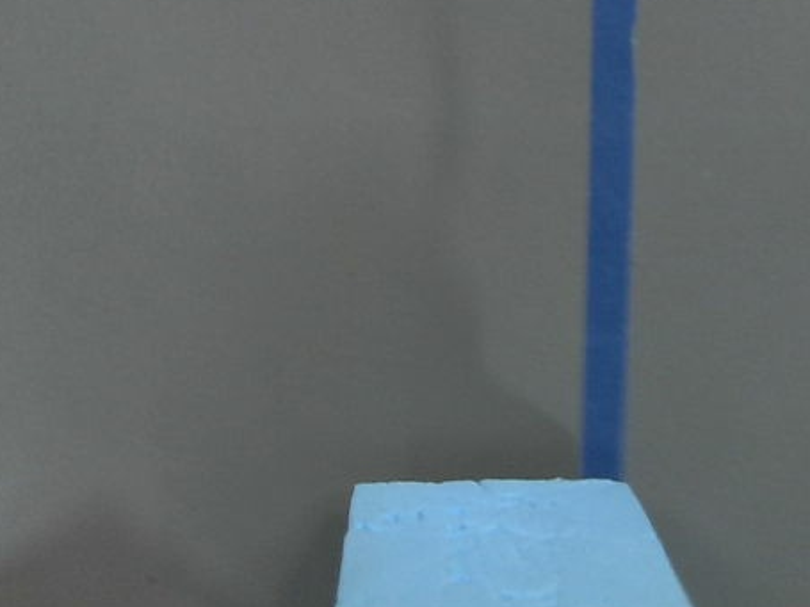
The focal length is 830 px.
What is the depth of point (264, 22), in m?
0.189
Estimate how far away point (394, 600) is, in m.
0.132
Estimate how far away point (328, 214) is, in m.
0.191
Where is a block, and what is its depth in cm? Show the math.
Location: (492, 552)
Opposite edges: (344, 554), (664, 554)
Apparent size = 664 - 344 = 320 px
Real size ≈ 5.7 cm
Distance = focal length * real size / apparent size = 830 * 5.7 / 320 = 14.8 cm
